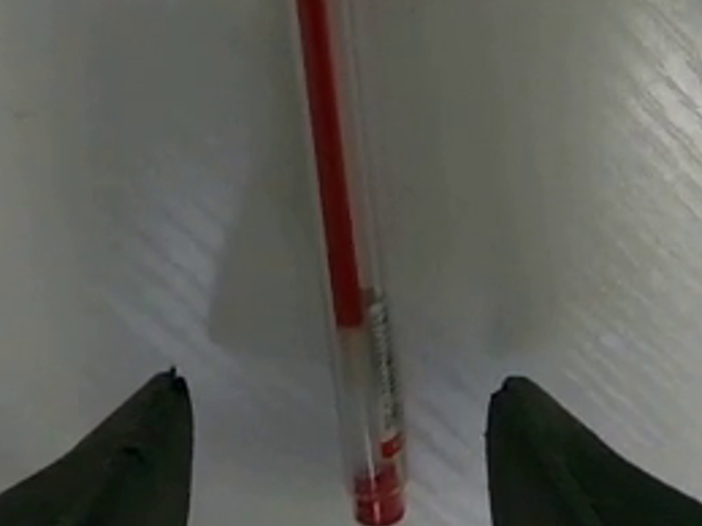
Input: Determine whether the red pen at column 326, row 123 or the surface at column 323, row 470 is closer to the camera.
Output: red pen at column 326, row 123
Input: For this image, determine the depth of the surface at column 117, row 28. (Unit: centimeters) Roughly is fine. Digits only.
Output: 14
Input: Range to the surface at column 31, row 516? (Unit: centimeters) Roughly is fine. Digits only.
Output: 9
Input: Could you estimate how far the surface at column 351, row 191 is from the camera? (Unit: centimeters) Roughly is fine. Digits only.
Output: 15
Input: From the viewpoint of this shot, is the surface at column 554, row 126 under 9 centimeters away? Reply YES or NO.
Output: NO
Input: how far between the surface at column 323, row 470 and the red pen at column 326, row 123
(Unit: centimeters) Roughly is fine. Digits only.
Output: 6
Input: distance camera the surface at column 500, row 101
(Unit: centimeters) Roughly is fine. Digits only.
Output: 14
